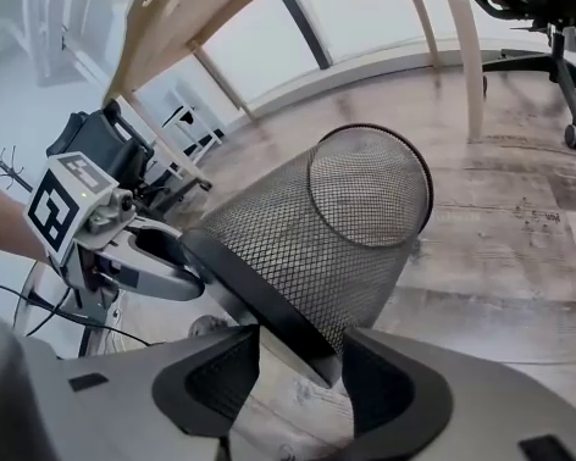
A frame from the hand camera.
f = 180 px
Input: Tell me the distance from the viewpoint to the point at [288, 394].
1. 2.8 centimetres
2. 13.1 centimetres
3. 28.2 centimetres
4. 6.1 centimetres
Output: 3
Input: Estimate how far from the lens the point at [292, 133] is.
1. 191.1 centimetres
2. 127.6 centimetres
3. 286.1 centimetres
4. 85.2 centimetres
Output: 4
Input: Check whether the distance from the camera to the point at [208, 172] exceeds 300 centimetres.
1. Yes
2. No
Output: 2
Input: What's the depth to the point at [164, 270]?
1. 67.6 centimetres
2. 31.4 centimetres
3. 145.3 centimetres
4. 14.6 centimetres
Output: 4
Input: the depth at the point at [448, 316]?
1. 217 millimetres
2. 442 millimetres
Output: 1
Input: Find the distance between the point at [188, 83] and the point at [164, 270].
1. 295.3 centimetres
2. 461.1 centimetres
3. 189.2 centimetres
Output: 3
